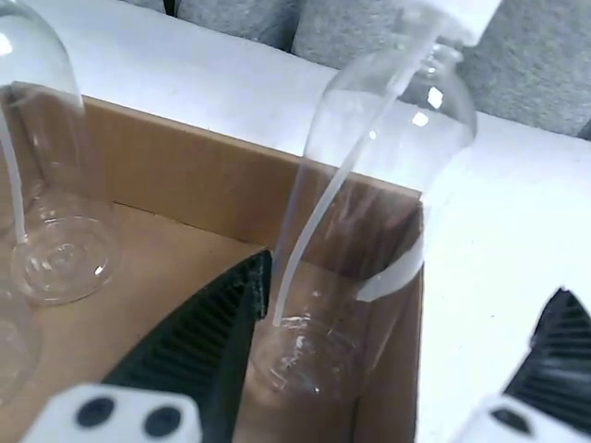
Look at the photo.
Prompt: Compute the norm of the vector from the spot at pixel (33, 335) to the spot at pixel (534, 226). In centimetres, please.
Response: 24.1cm.

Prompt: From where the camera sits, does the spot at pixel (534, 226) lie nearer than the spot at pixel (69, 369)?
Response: No.

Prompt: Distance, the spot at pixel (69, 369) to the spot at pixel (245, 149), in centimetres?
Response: 10.3cm.

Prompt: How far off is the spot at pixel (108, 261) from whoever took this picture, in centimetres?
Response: 18.5cm.

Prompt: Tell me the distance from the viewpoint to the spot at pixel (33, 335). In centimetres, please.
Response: 15.8cm.

